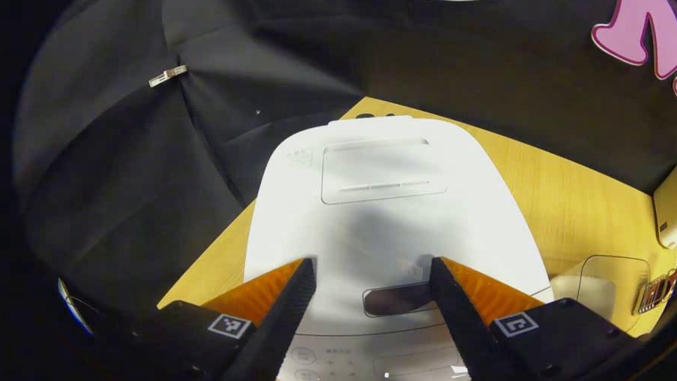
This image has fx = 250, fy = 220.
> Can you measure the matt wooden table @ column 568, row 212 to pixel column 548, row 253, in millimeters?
~127 mm
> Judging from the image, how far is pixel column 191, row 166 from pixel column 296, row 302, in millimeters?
~684 mm
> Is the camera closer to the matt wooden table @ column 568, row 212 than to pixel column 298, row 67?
Yes
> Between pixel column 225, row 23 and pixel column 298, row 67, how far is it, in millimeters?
~259 mm
